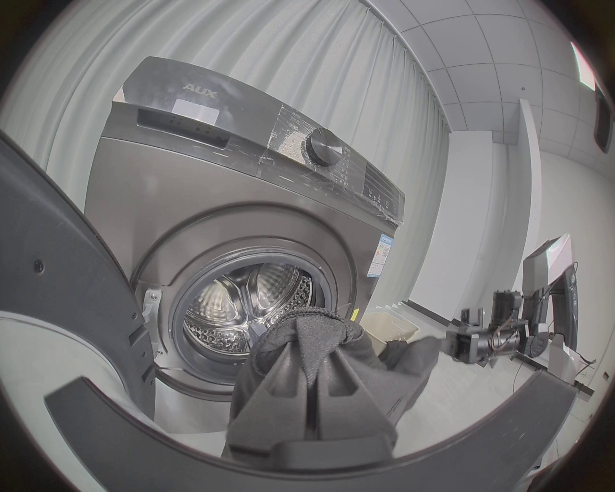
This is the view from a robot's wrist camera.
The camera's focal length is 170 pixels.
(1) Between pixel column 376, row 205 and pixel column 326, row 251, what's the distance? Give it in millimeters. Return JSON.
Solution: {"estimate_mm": 143}
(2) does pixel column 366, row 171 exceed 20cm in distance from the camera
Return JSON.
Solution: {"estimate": true}
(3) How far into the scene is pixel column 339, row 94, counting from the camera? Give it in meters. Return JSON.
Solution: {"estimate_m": 0.774}
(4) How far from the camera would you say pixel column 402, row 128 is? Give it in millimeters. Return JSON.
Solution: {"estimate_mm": 1135}
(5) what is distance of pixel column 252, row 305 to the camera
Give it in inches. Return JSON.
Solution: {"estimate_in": 23.3}
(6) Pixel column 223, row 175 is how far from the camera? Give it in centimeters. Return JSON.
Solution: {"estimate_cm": 18.1}
